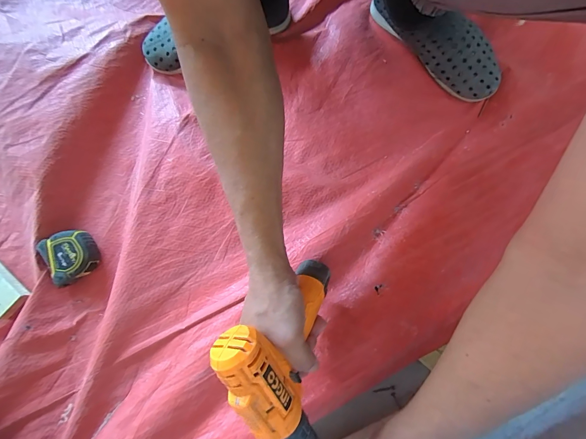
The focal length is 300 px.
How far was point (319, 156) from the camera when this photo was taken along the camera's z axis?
0.50 meters

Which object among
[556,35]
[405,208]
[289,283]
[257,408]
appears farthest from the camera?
[556,35]

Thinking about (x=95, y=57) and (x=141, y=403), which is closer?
(x=141, y=403)

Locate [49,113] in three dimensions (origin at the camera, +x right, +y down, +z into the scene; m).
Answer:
(-0.377, -0.165, 0.472)

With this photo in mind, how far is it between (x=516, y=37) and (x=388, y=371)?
1.956 feet

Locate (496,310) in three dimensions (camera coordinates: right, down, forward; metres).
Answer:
(0.166, 0.074, 0.248)

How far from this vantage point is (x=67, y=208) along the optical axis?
0.47 meters

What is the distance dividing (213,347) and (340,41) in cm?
52.8

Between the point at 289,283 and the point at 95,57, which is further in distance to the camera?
the point at 95,57

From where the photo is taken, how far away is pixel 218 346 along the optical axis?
28.3cm

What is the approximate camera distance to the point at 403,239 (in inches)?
17.90

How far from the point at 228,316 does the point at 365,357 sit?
0.20m

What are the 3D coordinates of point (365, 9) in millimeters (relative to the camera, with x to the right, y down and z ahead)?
(133, -386, 558)

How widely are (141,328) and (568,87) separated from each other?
78.2 centimetres

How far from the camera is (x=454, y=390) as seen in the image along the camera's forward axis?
0.28 meters

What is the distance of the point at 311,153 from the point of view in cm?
50.2

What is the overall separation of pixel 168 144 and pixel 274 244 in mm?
275

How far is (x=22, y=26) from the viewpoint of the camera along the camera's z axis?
518 mm

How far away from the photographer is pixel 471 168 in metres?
0.47

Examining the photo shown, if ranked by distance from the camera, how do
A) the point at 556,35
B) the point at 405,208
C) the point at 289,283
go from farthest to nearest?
the point at 556,35 > the point at 405,208 > the point at 289,283

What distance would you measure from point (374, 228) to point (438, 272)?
109mm

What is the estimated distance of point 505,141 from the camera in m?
0.47

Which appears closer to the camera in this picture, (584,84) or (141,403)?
(141,403)
